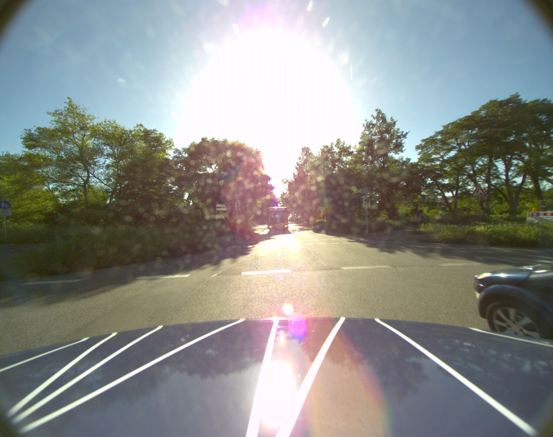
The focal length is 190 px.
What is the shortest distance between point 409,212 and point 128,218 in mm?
41310

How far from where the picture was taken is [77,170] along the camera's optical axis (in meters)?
14.8

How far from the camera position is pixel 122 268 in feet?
23.5

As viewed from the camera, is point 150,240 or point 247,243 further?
point 247,243

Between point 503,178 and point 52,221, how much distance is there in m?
60.0

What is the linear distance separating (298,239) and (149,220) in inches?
566

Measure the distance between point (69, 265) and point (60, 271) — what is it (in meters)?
0.28

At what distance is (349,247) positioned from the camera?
1004 cm

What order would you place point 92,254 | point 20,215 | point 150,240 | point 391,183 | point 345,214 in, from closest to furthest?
point 92,254 < point 150,240 < point 20,215 < point 391,183 < point 345,214

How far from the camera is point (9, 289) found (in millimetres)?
5423

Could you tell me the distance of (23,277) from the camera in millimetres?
6045

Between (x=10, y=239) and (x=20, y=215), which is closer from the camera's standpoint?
(x=10, y=239)

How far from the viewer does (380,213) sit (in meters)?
40.4

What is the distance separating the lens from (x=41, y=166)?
49.3 ft

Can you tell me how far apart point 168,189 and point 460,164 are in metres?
41.9

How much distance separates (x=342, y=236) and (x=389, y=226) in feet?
15.0

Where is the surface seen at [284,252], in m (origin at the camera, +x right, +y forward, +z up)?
(0.34, 9.11, -1.48)

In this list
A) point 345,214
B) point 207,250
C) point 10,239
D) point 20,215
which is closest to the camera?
point 207,250

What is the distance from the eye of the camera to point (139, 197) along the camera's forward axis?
67.2 ft

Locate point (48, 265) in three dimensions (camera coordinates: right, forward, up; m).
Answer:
(-7.69, 6.51, -1.50)

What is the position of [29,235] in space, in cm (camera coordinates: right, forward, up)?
(-1634, 1278, -97)

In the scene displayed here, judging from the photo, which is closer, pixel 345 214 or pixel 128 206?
pixel 128 206

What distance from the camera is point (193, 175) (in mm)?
23586
